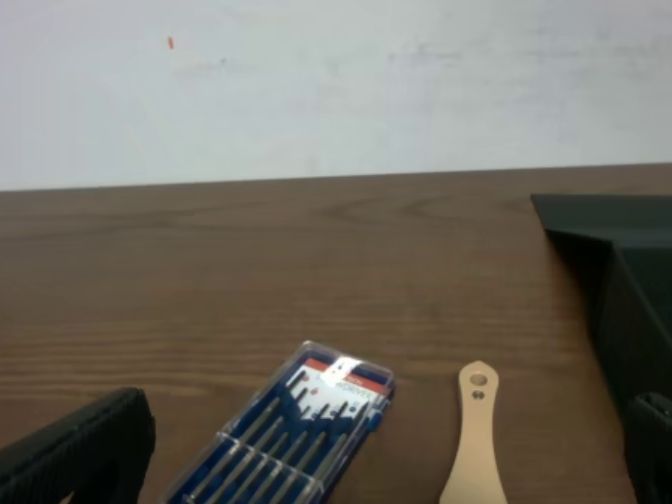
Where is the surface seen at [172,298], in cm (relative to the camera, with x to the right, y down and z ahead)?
(-13.6, 3.9, 42.6)

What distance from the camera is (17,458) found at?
0.233 feet

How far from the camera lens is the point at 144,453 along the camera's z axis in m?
0.100

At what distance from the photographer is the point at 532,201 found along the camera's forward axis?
1.704 ft

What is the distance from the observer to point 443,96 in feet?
1.818

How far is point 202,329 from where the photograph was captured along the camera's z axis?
387mm

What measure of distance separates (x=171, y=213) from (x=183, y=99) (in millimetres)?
133

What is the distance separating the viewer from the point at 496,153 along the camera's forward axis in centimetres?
58.8

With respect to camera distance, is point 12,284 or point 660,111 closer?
point 12,284

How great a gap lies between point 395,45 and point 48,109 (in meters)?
0.407

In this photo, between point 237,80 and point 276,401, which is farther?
point 237,80

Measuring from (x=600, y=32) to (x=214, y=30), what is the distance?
42.4 centimetres

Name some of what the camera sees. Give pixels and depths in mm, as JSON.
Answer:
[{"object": "wooden-handled scraper", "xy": [472, 441], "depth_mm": 259}]

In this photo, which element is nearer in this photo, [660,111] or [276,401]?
[276,401]

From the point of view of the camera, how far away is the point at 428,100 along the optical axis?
558mm

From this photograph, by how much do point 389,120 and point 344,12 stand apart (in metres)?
0.127

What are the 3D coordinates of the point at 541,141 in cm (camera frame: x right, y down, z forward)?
(25.4, -13.8, 57.7)

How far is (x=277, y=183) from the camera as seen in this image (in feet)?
2.013
